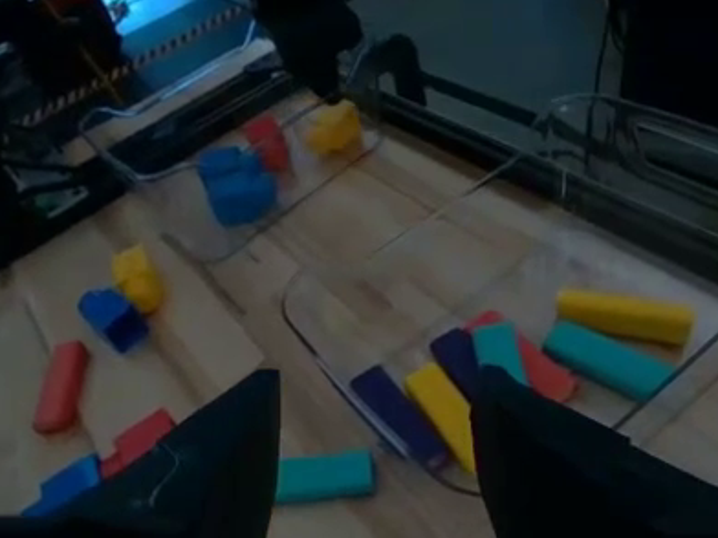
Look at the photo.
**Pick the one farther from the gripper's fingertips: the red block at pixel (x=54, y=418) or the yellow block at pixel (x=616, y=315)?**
red block

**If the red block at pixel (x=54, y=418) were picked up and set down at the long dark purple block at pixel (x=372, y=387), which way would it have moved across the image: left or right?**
right

